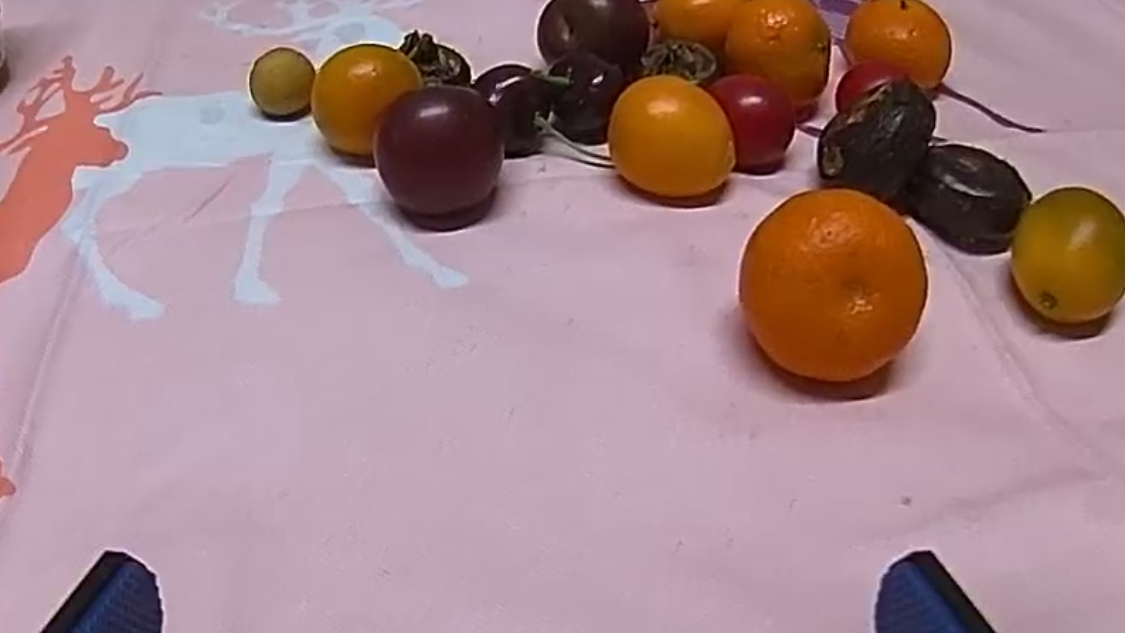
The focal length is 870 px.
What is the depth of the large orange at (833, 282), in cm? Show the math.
True span ~ 4.4 cm
Edge pixels: (802, 377), (863, 194)
Span in the image = sqrt((863 - 802)**2 + (377 - 194)**2) = 193 px
Distance = focal length * true span / span in the image = 870 * 4.4 / 193 = 19.8 cm
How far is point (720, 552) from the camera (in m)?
0.166
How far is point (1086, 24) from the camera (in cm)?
36.6
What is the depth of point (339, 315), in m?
0.224
